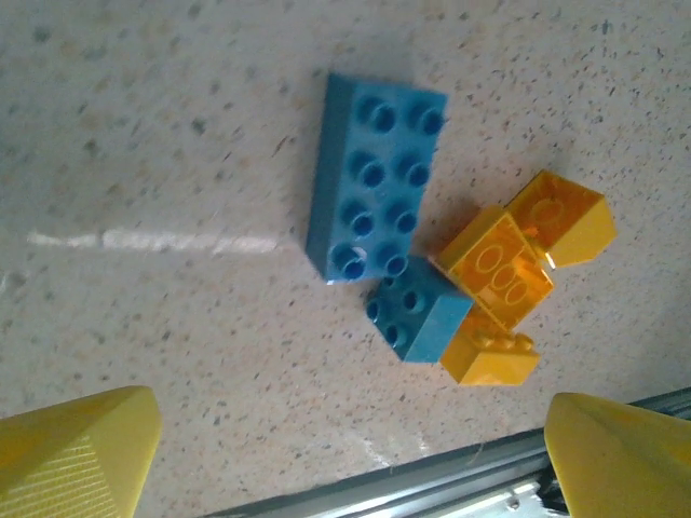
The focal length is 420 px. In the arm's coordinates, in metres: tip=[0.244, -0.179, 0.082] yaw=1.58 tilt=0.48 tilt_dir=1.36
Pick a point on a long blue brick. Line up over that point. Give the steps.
Long blue brick: at (373, 189)
Spot straight below the gripper: (259, 257)
Error right in the picture ≈ 0.032 m
Error up in the picture ≈ 0.029 m
Picture right, in the arm's axes = (cos(yaw), sin(yaw)) = (cos(1.58), sin(1.58)) = (-0.009, 1.000)
Picture up, in the arm's axes = (-sin(yaw), cos(yaw)) = (-1.000, -0.009)
Move = error right * picture right + error up * picture up = 0.032 * (-0.009, 1.000) + 0.029 * (-1.000, -0.009) = (-0.029, 0.032) m
New position = tip + move = (0.244, -0.179) + (-0.029, 0.032) = (0.215, -0.147) m
Length of the move = sqrt((-0.029)^2 + 0.032^2) = 0.043 m
Lined up before moving (within 0.02 m)? 0.043 >= 0.02, so no
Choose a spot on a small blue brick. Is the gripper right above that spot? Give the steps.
Small blue brick: at (419, 313)
Spot straight below the gripper: (259, 257)
Error right in the picture ≈ 0.050 m
Error up in the picture ≈ -0.022 m
Picture right, in the arm's axes = (cos(yaw), sin(yaw)) = (cos(1.58), sin(1.58)) = (-0.009, 1.000)
Picture up, in the arm's axes = (-sin(yaw), cos(yaw)) = (-1.000, -0.009)
Move = error right * picture right + error up * picture up = 0.050 * (-0.009, 1.000) + (-0.022) * (-1.000, -0.009) = (0.022, 0.050) m
New position = tip + move = (0.244, -0.179) + (0.022, 0.050) = (0.266, -0.129) m
Length of the move = sqrt(0.022^2 + 0.050^2) = 0.055 m
Lined up (within 0.02 m)? 0.055 >= 0.02, so no
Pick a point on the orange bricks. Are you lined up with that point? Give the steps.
Orange bricks: at (518, 275)
Spot straight below the gripper: (259, 257)
Error right in the picture ≈ 0.106 m
Error up in the picture ≈ -0.026 m
Picture right, in the arm's axes = (cos(yaw), sin(yaw)) = (cos(1.58), sin(1.58)) = (-0.009, 1.000)
Picture up, in the arm's axes = (-sin(yaw), cos(yaw)) = (-1.000, -0.009)
Move = error right * picture right + error up * picture up = 0.106 * (-0.009, 1.000) + (-0.026) * (-1.000, -0.009) = (0.025, 0.106) m
New position = tip + move = (0.244, -0.179) + (0.025, 0.106) = (0.269, -0.073) m
Length of the move = sqrt(0.025^2 + 0.106^2) = 0.109 m
Lined up (within 0.02 m)? 0.109 >= 0.02, so no
